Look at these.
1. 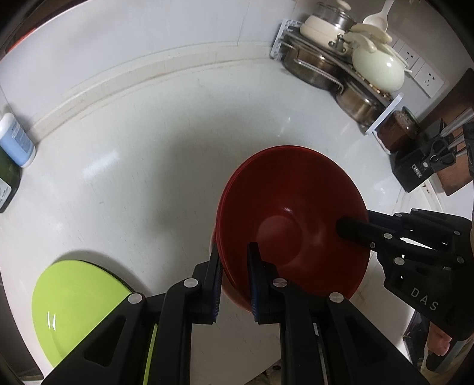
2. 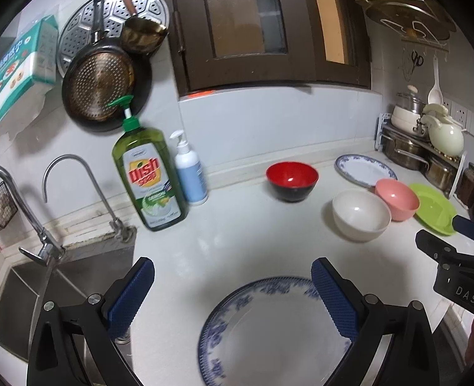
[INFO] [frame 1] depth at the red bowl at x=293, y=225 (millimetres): 160
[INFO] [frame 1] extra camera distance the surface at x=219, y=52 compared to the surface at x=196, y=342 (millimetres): 230
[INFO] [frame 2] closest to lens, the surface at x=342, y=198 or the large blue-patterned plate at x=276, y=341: large blue-patterned plate at x=276, y=341
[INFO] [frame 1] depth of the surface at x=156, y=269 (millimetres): 185
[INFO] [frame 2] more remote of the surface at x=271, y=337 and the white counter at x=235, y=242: white counter at x=235, y=242
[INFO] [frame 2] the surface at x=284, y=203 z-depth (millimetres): 435
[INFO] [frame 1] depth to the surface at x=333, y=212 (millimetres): 145
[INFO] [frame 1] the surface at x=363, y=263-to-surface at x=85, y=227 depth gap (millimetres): 74
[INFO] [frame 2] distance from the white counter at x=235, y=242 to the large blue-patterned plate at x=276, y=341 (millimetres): 201
